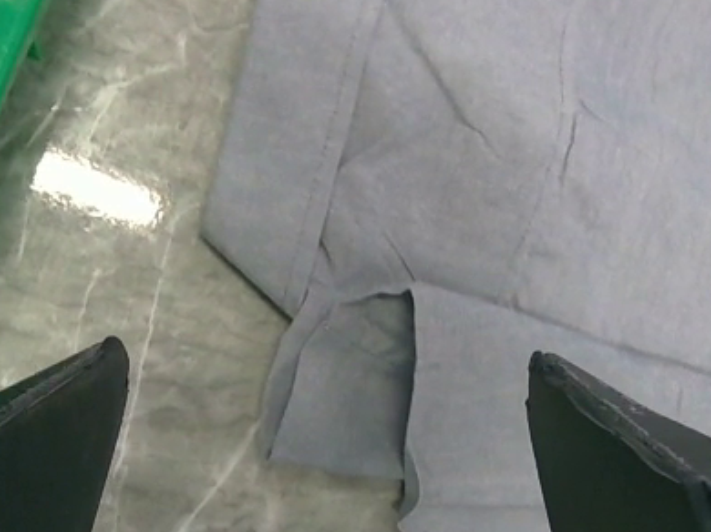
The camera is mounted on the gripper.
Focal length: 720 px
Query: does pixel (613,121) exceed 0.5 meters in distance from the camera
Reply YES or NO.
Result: NO
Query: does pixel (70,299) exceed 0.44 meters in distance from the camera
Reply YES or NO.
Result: NO
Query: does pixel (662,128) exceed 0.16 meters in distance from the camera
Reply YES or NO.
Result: YES
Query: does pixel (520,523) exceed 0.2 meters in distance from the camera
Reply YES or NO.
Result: YES
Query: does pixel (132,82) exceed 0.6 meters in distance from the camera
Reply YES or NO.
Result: NO
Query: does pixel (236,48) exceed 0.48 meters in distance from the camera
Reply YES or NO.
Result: NO
